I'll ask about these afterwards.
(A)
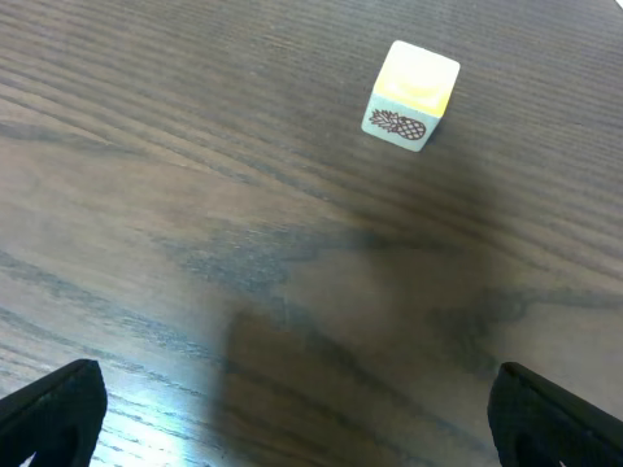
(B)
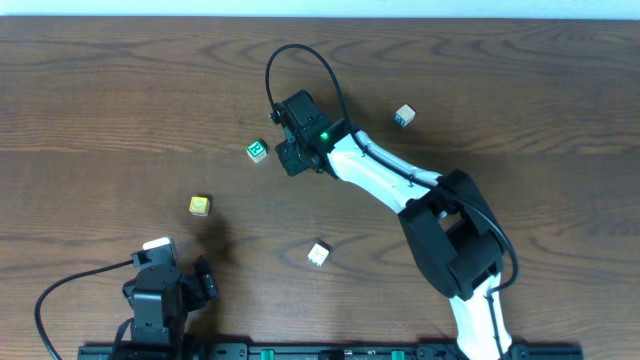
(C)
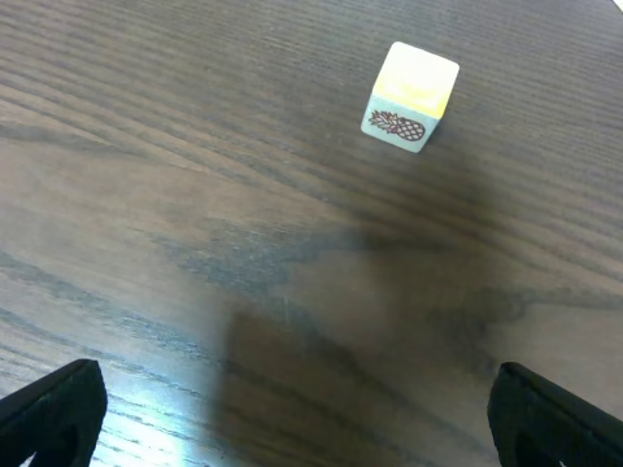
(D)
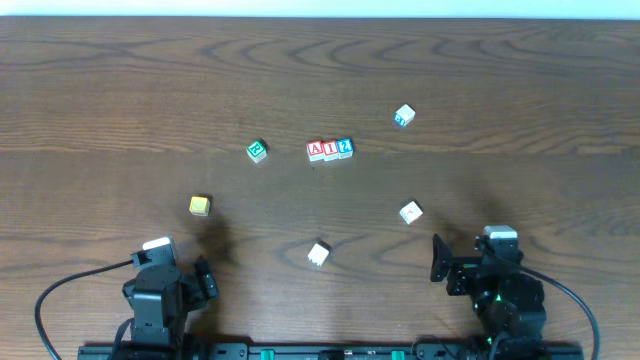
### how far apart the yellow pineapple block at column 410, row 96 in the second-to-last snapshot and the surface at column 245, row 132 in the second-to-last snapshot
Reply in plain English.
distance from the yellow pineapple block at column 410, row 96 in the second-to-last snapshot to the surface at column 245, row 132 in the second-to-last snapshot is roughly 7.5 cm

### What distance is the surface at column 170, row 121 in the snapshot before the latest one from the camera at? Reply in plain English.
Looking through the camera, the surface at column 170, row 121 in the snapshot before the latest one is about 19.5 cm away.

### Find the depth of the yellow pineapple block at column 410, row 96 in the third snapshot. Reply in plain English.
The camera is separated from the yellow pineapple block at column 410, row 96 in the third snapshot by 17.1 cm.

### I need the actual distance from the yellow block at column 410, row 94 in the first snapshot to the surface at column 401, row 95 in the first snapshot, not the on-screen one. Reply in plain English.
The estimated distance from the surface at column 401, row 95 in the first snapshot to the yellow block at column 410, row 94 in the first snapshot is 0.4 cm.

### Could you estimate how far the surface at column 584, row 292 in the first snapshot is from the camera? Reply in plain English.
The depth of the surface at column 584, row 292 in the first snapshot is 18.3 cm.

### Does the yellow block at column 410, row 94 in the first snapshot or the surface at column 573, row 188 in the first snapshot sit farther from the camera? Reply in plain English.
Of the yellow block at column 410, row 94 in the first snapshot and the surface at column 573, row 188 in the first snapshot, the one farther from the camera is the surface at column 573, row 188 in the first snapshot.

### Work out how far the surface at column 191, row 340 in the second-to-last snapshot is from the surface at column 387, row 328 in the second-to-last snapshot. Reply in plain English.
The distance separating the surface at column 191, row 340 in the second-to-last snapshot and the surface at column 387, row 328 in the second-to-last snapshot is roughly 7.9 cm.

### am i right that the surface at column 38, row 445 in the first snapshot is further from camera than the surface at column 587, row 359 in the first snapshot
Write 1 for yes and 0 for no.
0

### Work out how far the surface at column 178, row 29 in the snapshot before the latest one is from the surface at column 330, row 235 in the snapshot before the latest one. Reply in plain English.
Measured in 3D, the distance from the surface at column 178, row 29 in the snapshot before the latest one to the surface at column 330, row 235 in the snapshot before the latest one is 13.2 cm.

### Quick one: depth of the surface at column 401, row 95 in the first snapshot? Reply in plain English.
The surface at column 401, row 95 in the first snapshot sits 17.1 cm from the camera.

